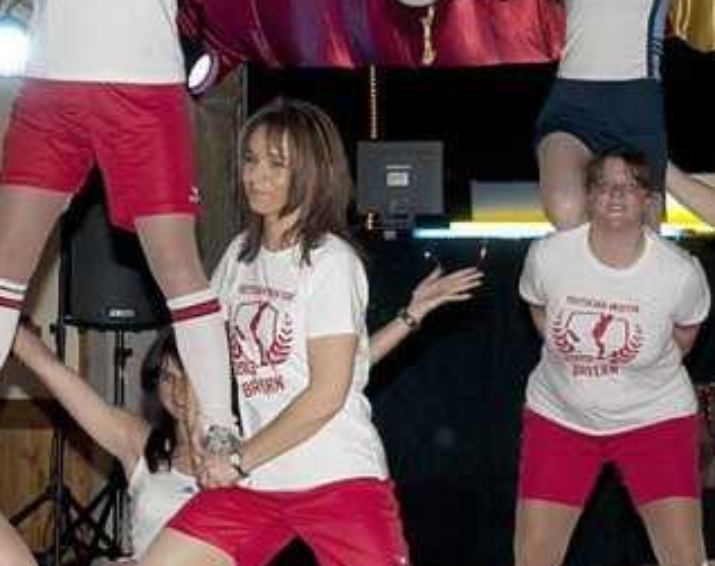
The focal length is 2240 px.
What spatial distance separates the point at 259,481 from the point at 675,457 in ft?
5.54

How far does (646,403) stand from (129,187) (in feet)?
5.20

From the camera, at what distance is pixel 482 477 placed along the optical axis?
9092 mm

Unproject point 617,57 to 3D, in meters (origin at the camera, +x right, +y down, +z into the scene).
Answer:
(0.70, -0.61, 6.07)

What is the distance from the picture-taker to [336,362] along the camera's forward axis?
4334 mm

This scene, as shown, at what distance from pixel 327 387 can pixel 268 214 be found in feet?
1.25

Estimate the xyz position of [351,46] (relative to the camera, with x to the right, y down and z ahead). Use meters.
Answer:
(-0.02, -1.02, 9.61)

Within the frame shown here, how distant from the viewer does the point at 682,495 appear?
577 cm

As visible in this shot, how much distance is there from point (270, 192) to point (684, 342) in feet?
5.97

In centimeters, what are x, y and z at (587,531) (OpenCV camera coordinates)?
(93, 100, 916)

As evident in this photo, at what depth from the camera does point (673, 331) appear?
582 centimetres

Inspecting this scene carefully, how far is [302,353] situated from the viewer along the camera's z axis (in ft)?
14.5

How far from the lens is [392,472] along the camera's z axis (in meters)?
8.93

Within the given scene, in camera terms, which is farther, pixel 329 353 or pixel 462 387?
pixel 462 387

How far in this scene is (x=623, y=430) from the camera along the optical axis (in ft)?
18.9

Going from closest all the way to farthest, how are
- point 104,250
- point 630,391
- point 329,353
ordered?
1. point 329,353
2. point 630,391
3. point 104,250

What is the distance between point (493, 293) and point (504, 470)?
0.72m

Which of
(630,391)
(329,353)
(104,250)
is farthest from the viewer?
(104,250)

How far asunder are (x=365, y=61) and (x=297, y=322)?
538 centimetres

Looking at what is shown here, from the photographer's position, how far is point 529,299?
19.4 ft

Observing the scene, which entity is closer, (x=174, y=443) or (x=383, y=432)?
(x=174, y=443)

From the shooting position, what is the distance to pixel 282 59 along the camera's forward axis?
9.71 meters

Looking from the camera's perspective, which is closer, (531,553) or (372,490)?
(372,490)
